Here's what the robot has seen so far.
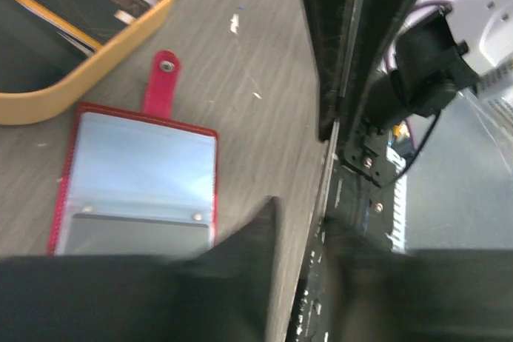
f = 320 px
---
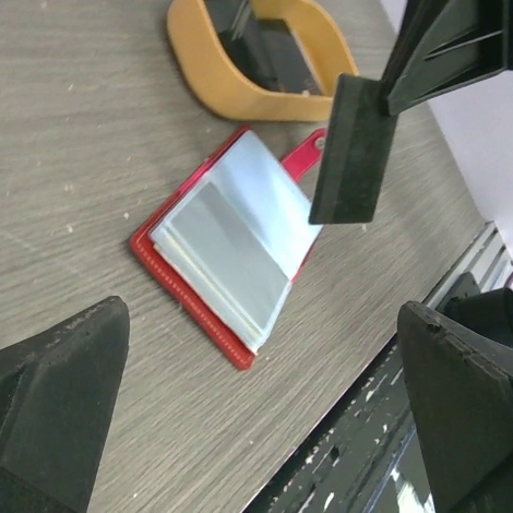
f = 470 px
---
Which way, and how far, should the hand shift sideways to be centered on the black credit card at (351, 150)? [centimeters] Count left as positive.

-4.9

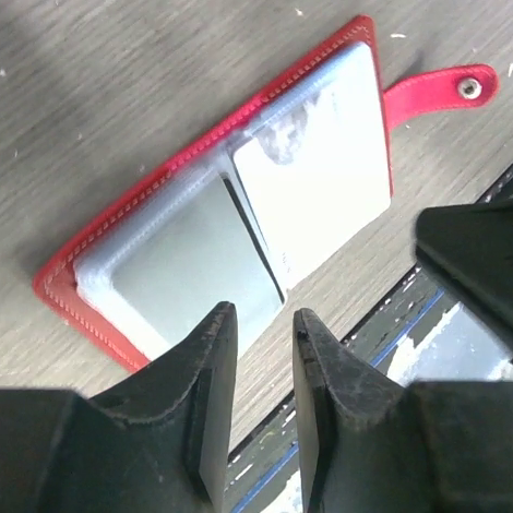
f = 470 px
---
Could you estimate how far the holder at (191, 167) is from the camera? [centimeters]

15.9

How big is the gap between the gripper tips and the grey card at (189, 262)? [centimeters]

3.3

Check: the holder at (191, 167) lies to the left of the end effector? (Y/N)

Y

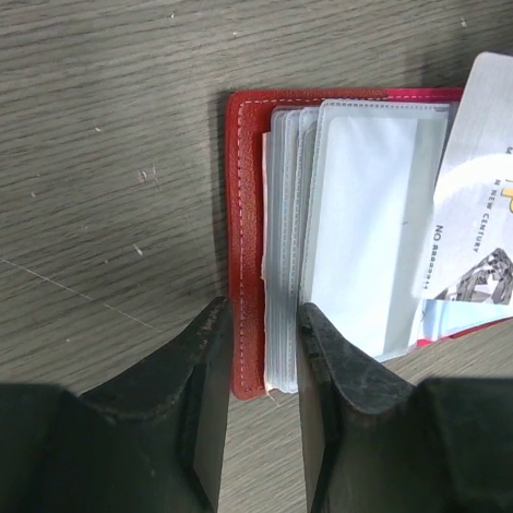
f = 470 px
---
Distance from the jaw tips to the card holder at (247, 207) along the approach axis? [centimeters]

2.2

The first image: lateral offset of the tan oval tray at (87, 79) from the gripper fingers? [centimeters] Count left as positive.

14.0

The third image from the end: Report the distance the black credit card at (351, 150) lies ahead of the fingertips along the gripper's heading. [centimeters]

13.5

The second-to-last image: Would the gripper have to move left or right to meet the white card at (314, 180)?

right

